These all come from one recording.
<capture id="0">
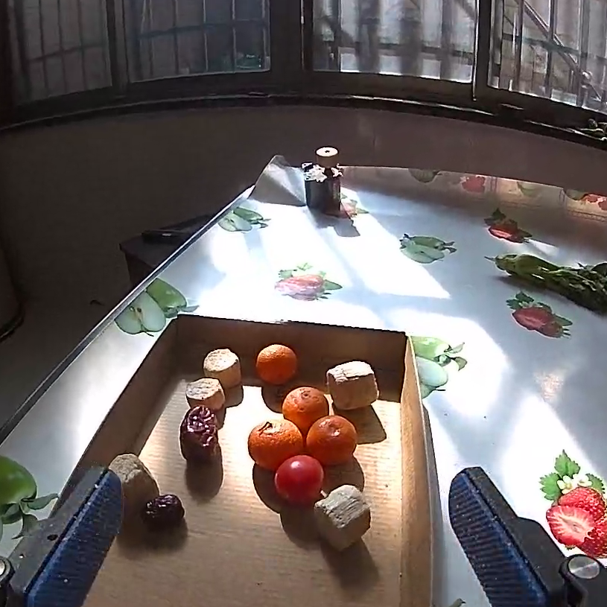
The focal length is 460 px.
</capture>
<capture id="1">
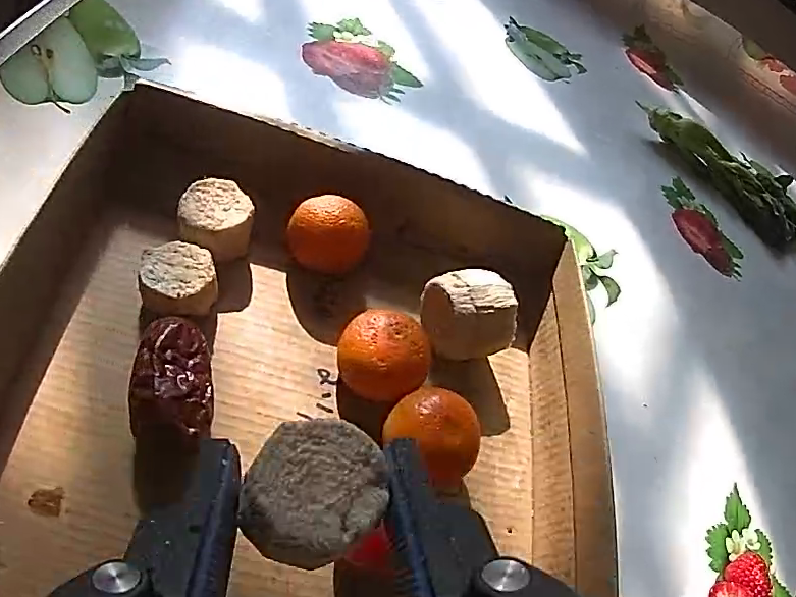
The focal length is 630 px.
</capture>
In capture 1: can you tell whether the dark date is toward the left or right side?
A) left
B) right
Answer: A
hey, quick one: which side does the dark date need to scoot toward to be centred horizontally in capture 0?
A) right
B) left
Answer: A
